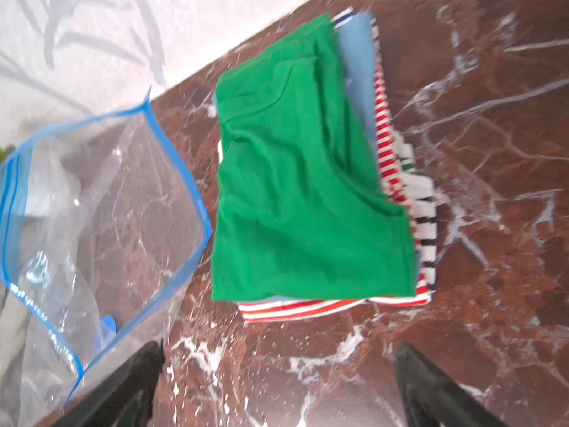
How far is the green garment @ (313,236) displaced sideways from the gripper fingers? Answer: Right by 3.2 centimeters
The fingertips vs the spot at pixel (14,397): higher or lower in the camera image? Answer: Higher
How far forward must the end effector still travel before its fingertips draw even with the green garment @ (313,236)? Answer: 12.4 centimeters
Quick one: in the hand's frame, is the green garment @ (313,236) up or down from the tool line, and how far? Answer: Down by 2.5 centimeters
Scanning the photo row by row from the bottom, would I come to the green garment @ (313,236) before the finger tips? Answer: No
